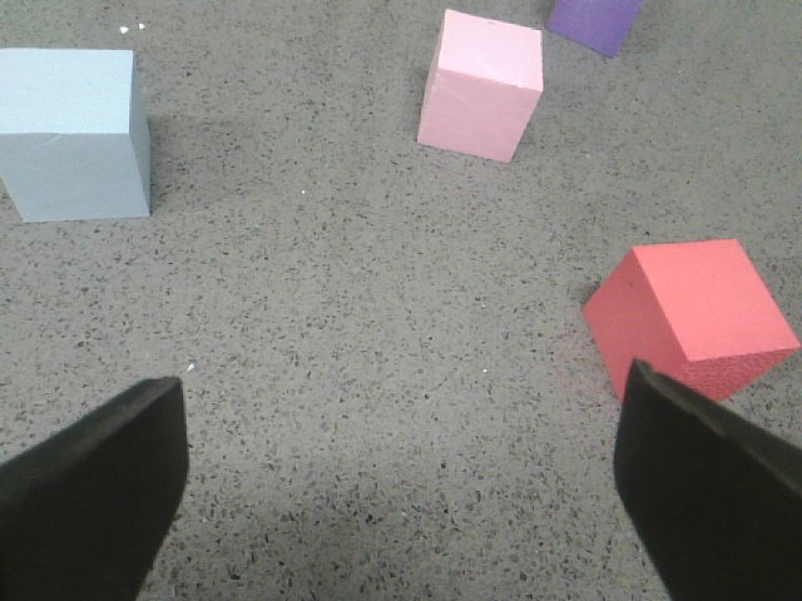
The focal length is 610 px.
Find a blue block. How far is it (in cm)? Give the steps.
Position in the image: (73, 122)
Edges: (75, 50), (75, 218)
Size in the image = 218 - 50 = 168 px
Real size ≈ 8.2 cm
Distance from the camera = focal length × real size / size in the image = 610 × 8.2 / 168 = 29.8 cm
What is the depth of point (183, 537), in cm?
24.5
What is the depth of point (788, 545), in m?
0.066
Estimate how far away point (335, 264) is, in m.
0.331
